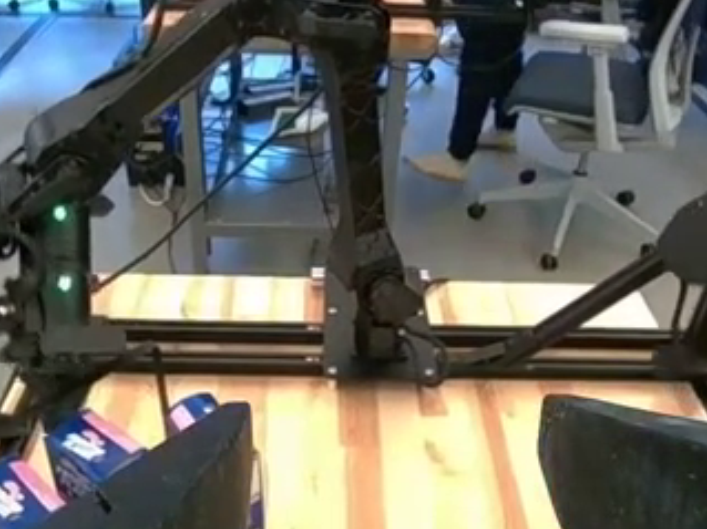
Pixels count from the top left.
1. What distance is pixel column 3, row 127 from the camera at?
337.9 cm
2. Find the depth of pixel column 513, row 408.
83.0 cm
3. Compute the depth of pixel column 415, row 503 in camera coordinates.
70.5 cm
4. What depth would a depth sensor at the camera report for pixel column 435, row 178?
323.3 cm
